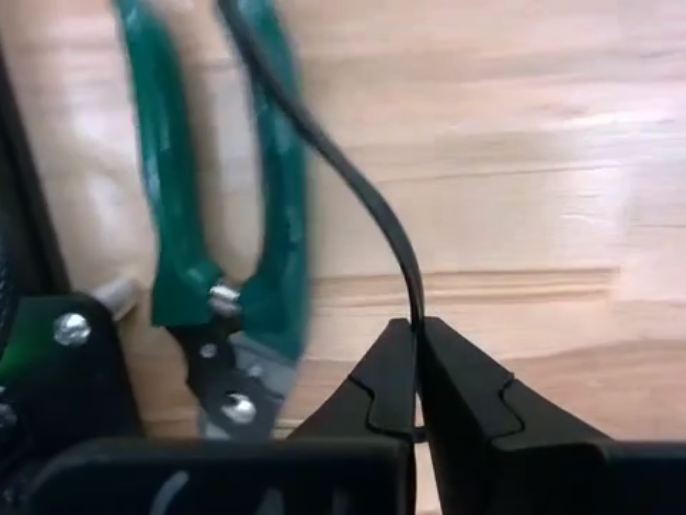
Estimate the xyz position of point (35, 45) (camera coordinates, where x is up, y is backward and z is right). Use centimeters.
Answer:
(5.9, -13.3, -8.6)

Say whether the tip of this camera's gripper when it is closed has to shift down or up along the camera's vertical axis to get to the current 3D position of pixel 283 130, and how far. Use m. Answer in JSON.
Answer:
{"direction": "up", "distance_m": 0.054}

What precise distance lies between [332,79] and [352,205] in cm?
3.6

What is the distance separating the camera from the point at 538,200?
13.2 centimetres

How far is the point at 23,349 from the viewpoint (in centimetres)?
13.6

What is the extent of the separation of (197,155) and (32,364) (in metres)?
0.077

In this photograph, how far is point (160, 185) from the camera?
0.436ft

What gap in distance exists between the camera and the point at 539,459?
0.041m

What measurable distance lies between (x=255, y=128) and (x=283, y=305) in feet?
0.172

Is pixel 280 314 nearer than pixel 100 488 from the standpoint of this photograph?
No

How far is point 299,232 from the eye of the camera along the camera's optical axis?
5.35 inches

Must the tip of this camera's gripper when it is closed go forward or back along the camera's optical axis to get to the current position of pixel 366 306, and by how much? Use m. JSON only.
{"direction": "forward", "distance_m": 0.041}

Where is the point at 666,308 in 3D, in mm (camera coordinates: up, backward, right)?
(-16, -138, 101)

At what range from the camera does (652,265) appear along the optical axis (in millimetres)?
134

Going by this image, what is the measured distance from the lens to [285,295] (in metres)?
0.140

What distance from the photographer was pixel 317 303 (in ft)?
0.495

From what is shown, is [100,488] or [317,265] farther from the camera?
[317,265]

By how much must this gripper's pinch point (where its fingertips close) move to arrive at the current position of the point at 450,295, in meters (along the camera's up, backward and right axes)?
(0.008, -0.036, 0.018)

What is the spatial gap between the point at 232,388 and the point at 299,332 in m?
0.032

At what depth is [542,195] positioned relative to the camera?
0.131m

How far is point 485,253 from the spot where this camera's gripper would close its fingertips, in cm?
4.6

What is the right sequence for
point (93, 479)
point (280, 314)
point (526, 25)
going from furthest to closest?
point (280, 314) → point (526, 25) → point (93, 479)

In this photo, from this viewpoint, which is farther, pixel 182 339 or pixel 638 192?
pixel 182 339

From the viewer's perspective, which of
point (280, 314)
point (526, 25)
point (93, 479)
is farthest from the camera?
point (280, 314)

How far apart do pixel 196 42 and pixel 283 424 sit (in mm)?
127

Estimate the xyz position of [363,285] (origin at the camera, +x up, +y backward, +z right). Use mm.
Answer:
(-9, -147, 7)
